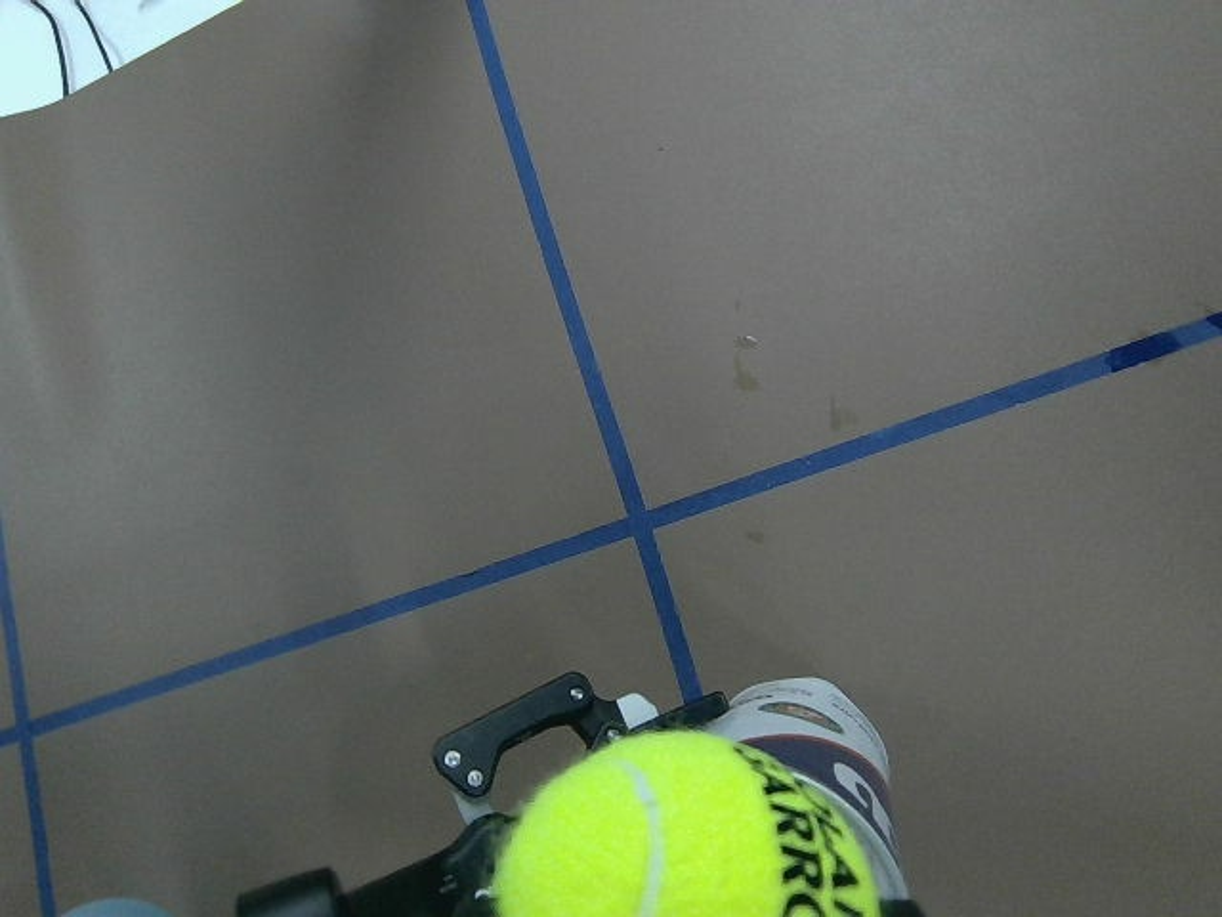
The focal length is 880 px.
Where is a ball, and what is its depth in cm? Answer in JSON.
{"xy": [673, 822], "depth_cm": 12.9}
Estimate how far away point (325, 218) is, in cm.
52.1
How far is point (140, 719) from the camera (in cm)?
50.8
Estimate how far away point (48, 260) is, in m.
0.576
